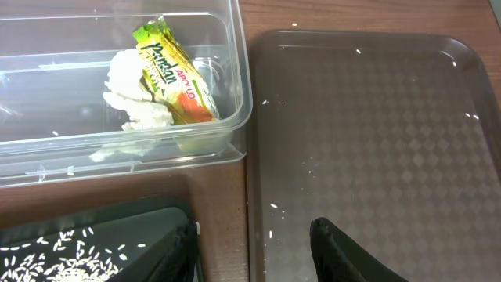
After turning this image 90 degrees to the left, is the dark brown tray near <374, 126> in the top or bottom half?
top
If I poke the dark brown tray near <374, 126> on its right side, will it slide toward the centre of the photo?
yes
